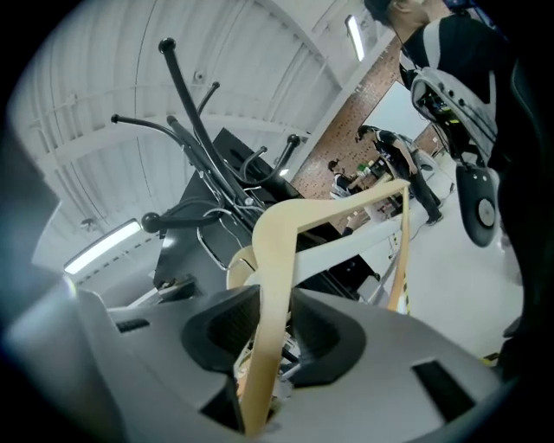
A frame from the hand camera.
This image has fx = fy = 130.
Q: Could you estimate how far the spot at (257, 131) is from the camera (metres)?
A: 2.02
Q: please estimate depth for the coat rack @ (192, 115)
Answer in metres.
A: 0.13
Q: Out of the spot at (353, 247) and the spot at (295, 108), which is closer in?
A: spot at (353, 247)
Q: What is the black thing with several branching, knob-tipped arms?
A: It looks like a coat rack.
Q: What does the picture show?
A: A tilted wide-angle view from a gripper holding a pale clothes hanger near a black rack, with people in a large room behind.
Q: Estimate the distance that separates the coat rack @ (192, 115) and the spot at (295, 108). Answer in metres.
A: 2.91
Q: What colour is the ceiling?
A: White.
